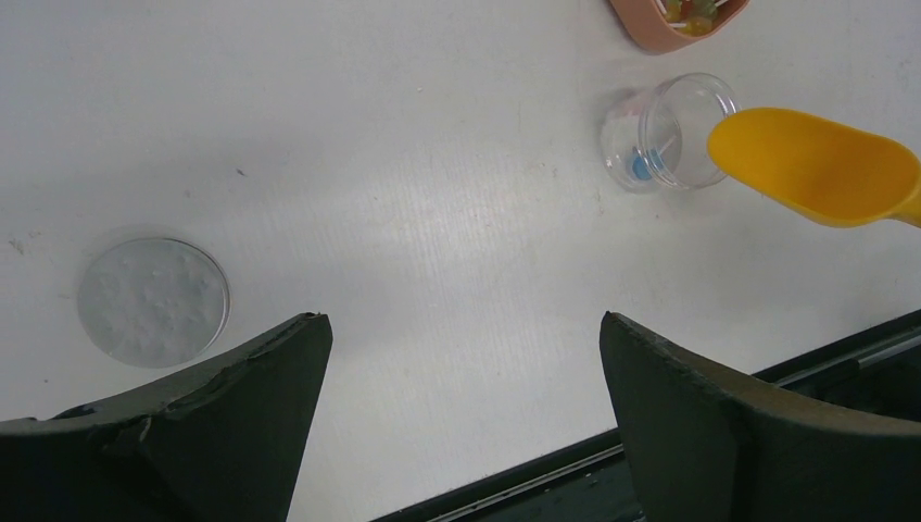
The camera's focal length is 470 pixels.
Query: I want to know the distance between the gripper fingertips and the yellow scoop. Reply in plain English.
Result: 0.290 m, roughly.
